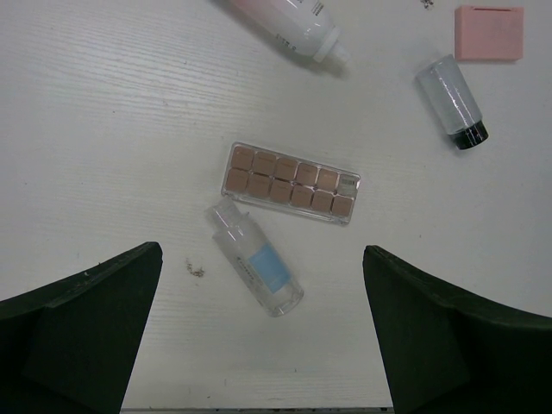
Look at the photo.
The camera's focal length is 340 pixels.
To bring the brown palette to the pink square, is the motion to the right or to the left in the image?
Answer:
right
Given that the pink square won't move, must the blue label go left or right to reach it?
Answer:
right
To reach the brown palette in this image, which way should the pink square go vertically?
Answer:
down
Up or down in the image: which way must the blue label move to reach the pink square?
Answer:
up
